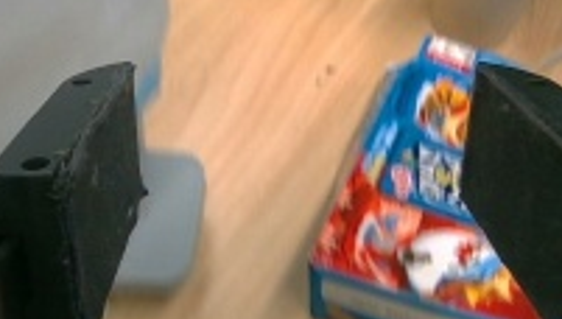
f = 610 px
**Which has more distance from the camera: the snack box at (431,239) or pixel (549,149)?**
The snack box at (431,239)

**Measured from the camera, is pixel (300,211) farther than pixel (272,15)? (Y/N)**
N

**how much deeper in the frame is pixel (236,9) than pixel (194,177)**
~13.2 cm

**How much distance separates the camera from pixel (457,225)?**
~26.4 cm

